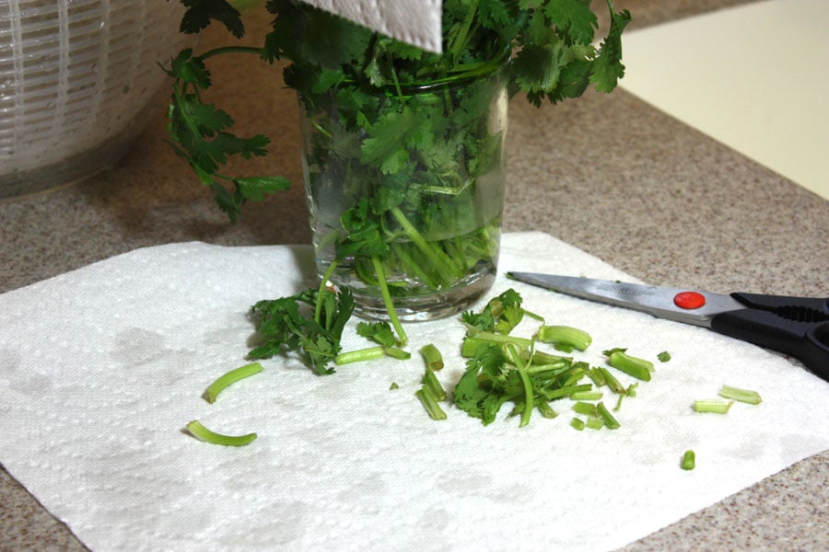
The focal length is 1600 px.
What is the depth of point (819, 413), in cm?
62.9
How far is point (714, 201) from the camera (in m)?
0.786
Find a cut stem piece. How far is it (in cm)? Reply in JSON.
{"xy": [218, 437], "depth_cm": 61.9}
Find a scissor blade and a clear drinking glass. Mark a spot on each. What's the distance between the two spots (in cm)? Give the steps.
Scissor blade: at (638, 296), depth ≈ 68.7 cm
Clear drinking glass: at (407, 190), depth ≈ 64.2 cm
Difference in the image plane ≈ 10.8 cm
Depth difference = 68.7 − 64.2 = 4.5 cm
Distance = √(difference in the image plane² + depth difference²) = √(10.8² + 4.5²) = 11.7 cm
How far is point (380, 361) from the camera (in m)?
0.667
